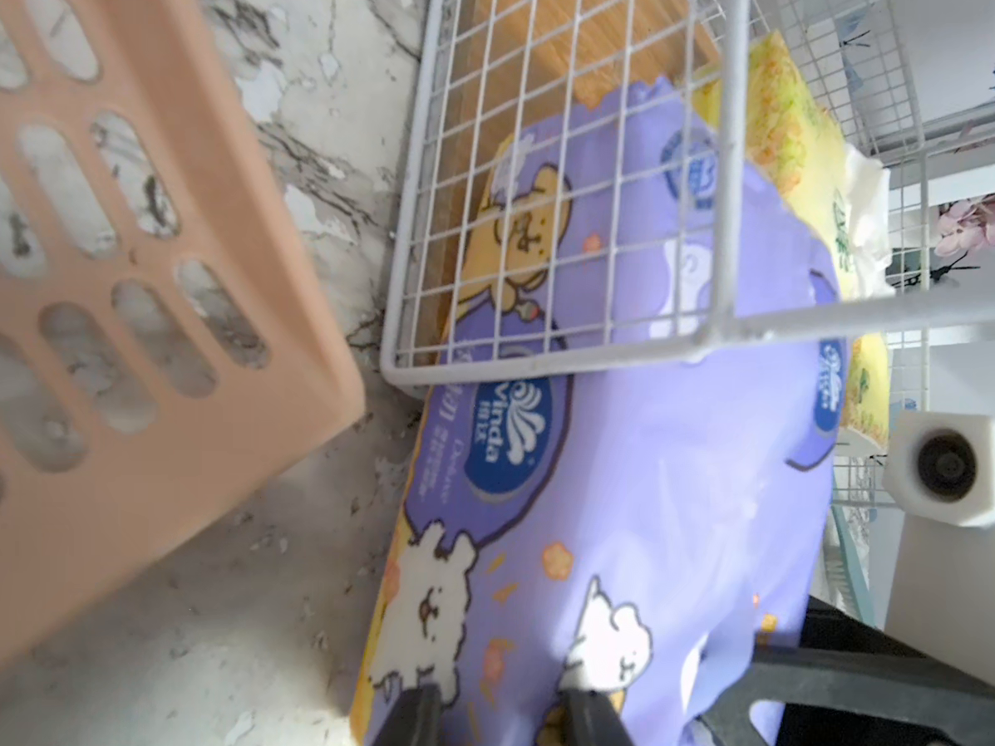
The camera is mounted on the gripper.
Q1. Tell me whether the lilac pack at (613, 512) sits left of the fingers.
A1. No.

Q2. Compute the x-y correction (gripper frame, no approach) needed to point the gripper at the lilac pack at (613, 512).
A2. Right by 1.8 cm / up by 3.2 cm.

